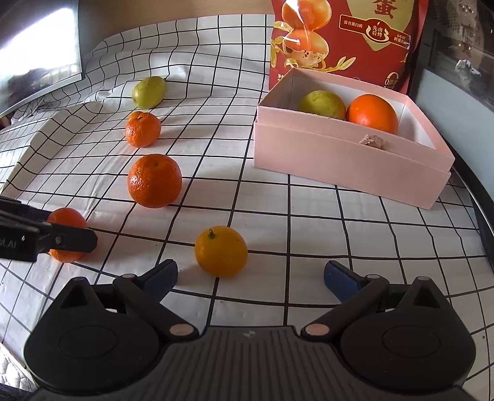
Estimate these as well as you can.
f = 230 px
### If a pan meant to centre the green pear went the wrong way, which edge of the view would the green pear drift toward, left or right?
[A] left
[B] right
B

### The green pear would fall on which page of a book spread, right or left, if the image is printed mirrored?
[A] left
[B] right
A

